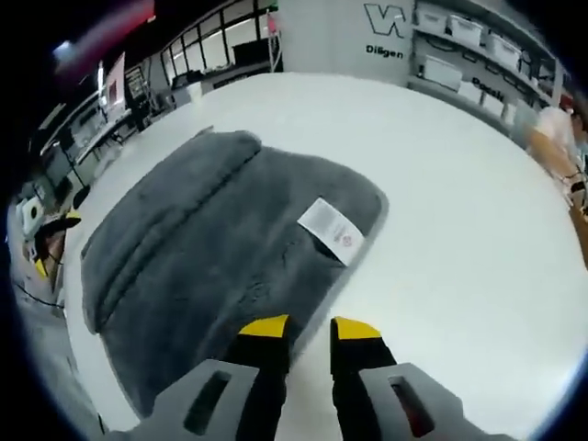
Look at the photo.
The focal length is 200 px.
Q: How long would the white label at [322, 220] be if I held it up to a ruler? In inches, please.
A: 2.1 inches.
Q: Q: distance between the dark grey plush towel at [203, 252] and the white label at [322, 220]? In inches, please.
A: 4.2 inches.
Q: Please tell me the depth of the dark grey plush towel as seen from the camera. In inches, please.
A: 6.1 inches.
